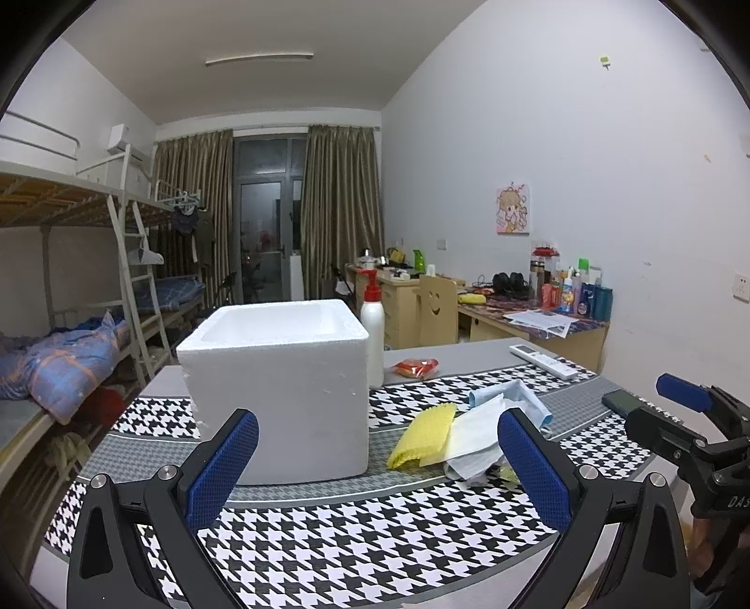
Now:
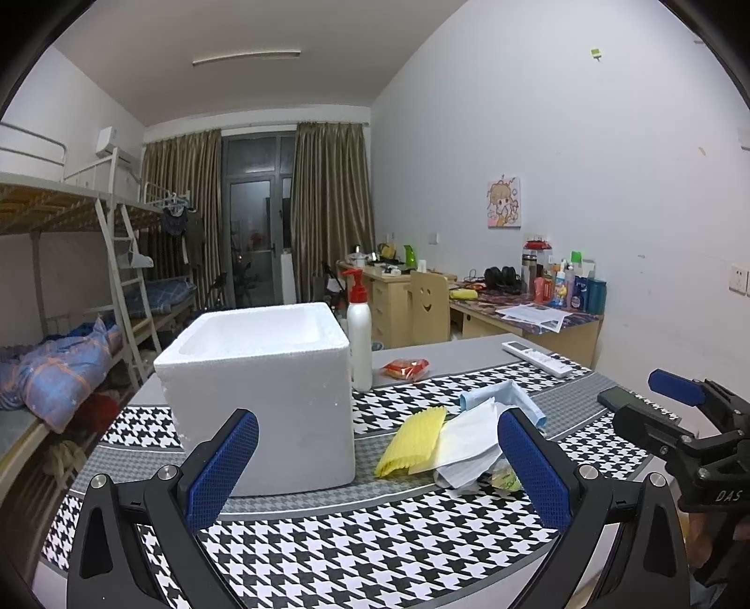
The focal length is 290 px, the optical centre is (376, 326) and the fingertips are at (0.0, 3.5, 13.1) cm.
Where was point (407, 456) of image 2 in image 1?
[419, 448]
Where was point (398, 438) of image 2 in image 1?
[409, 432]
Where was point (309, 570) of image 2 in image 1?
[321, 557]
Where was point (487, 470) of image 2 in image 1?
[496, 462]
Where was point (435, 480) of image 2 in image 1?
[445, 472]
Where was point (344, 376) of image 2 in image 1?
[362, 368]
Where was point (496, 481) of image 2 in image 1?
[504, 473]
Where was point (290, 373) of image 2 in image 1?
[307, 364]
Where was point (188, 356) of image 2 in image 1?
[211, 343]
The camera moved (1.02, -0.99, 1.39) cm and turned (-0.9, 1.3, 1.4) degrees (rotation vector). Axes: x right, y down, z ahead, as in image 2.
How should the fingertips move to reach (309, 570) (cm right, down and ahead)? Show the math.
In image 1: (321, 557)
Lens distortion: too large to triangulate
Depth: about 17.1 cm
Right of the camera: about -5.6 cm
Down from the camera: about 20.3 cm
From the fingertips = (right, down, depth) - fingertips = (-5.6, 20.3, 17.1) - (0.0, 3.5, 13.1) = (-5.6, 16.8, 4.0) cm
Would the fingertips close on that exact spot? no
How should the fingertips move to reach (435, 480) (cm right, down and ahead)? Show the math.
In image 1: (445, 472)
Lens distortion: too large to triangulate
Depth: about 27.1 cm
Right of the camera: about 6.2 cm
Down from the camera: about 16.4 cm
From the fingertips = (right, down, depth) - fingertips = (6.2, 16.4, 27.1) - (0.0, 3.5, 13.1) = (6.2, 12.9, 14.0) cm
Would the fingertips close on that exact spot? no
